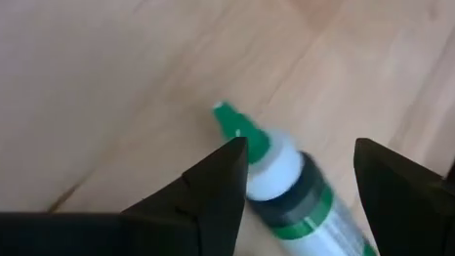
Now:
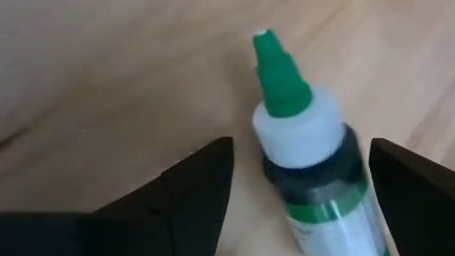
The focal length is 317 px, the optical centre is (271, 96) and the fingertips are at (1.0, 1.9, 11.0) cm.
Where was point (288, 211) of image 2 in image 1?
[274, 233]
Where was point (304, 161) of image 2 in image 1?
[273, 194]
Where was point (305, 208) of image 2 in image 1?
[285, 228]
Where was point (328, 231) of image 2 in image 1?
[314, 238]
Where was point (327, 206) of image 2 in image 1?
[303, 222]
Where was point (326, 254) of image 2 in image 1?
out of view
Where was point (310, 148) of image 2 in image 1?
[275, 183]
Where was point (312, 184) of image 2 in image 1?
[285, 209]
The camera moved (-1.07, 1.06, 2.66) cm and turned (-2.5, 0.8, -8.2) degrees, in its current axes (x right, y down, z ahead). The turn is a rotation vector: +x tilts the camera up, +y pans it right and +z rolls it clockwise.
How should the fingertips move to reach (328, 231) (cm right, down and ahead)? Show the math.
Same point in image 1: (314, 238)
Lens distortion: small
Without the rotation = (314, 238) rotated by (2.5, -0.8, 8.2) degrees = (289, 226)
Parallax in x = 289 - 328 = -39 px
Pixels from centre = 289 - 271 = 18 px
Depth = (focal length * move right - pixels from centre * move ahead) / parallax = (317 * (-1.07) - 18 * 2.66) / (-39) = (-339.19 - 47.88) / (-39) = -387.07 / (-39) = 9.9 cm
Right of the camera = (x - centre x) * depth / focal length = (328 - 271) * 9.9 / 317 = 1.8 cm
Down from the camera = (y - centre y) * depth / focal length = (231 - 96) * 9.9 / 317 = 4.2 cm
From the fingertips = (right, down, depth) - fingertips = (1.8, 4.2, 9.9) - (1.0, 1.9, 11.0) = (0.8, 2.3, -1.1) cm
Between the fingers? no
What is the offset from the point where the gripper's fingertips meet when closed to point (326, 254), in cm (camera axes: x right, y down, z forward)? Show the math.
Same point in image 1: out of view, so can't triangulate
Depth ~ 10.6 cm
Right of the camera = (x - centre x) * depth / focal length = (326 - 271) * 10.6 / 317 = 1.8 cm
Down from the camera = (y - centre y) * depth / focal length = (254 - 96) * 10.6 / 317 = 5.3 cm
From the fingertips = (right, down, depth) - fingertips = (1.8, 5.3, 10.6) - (1.0, 1.9, 11.0) = (0.8, 3.4, -0.4) cm
Between the fingers? no
